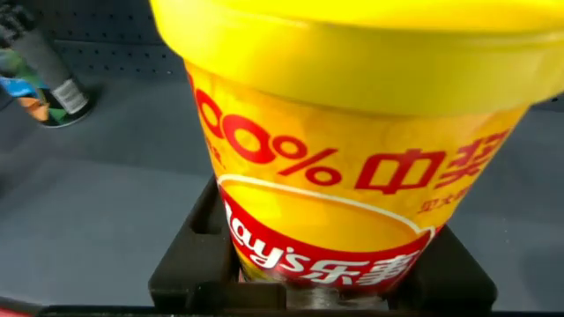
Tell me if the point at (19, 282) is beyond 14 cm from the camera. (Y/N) Y
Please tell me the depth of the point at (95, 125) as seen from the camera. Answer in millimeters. 351 mm
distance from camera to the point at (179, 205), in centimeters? 27.4 cm
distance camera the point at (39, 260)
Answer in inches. 9.5 in
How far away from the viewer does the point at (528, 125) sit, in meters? 0.333 m
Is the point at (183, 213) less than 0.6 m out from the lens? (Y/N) Y
